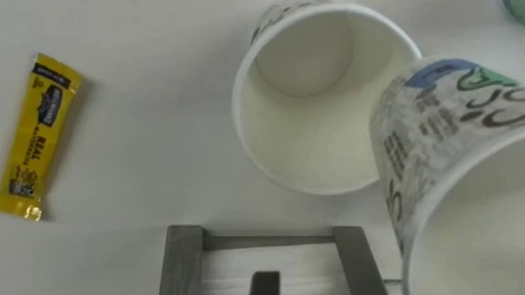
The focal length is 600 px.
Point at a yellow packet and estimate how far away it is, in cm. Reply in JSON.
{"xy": [53, 84], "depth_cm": 35.0}
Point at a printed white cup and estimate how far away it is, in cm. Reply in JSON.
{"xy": [330, 52], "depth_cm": 36.1}
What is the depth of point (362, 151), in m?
0.314
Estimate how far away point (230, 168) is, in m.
0.398
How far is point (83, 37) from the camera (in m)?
0.343
